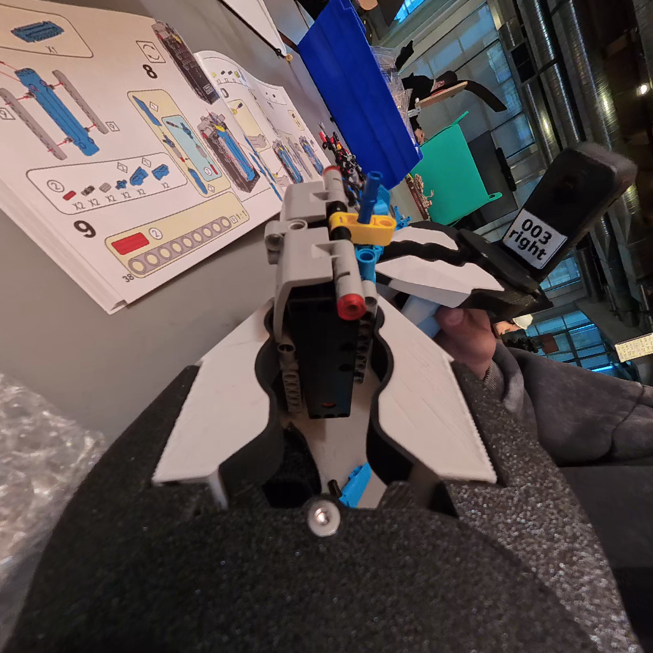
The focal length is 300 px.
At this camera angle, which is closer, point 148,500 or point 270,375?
point 148,500

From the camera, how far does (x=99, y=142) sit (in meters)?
0.135

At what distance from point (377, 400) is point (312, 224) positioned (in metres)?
0.068

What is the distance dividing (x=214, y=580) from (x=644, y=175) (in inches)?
233.46

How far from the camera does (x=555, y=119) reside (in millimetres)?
4761

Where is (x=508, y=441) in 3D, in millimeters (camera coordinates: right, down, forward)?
(43, 27, 69)

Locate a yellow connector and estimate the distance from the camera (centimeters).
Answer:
[358,228], 10.1 centimeters

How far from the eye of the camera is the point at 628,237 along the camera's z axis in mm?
4342

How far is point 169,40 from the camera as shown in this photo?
0.181 metres

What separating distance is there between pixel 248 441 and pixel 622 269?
7.013 meters

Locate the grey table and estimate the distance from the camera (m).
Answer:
(70, 336), 0.104 m

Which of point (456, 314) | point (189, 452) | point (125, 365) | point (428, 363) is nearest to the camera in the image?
point (189, 452)

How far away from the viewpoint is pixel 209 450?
6.7 centimetres

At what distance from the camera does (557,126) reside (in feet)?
15.666

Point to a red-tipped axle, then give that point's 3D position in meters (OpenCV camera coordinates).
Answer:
(350, 306), at (0.007, -0.006, 0.085)

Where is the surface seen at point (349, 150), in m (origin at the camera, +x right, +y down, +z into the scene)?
(0.043, -0.330, 0.558)

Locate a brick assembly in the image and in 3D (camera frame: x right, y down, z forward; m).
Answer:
(303, 271), at (-0.007, -0.016, 0.089)

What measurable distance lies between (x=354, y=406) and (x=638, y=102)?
566.4 centimetres

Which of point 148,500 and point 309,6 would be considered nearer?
point 148,500

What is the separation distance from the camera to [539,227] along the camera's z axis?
0.708ft

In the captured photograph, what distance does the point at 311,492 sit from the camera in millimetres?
154
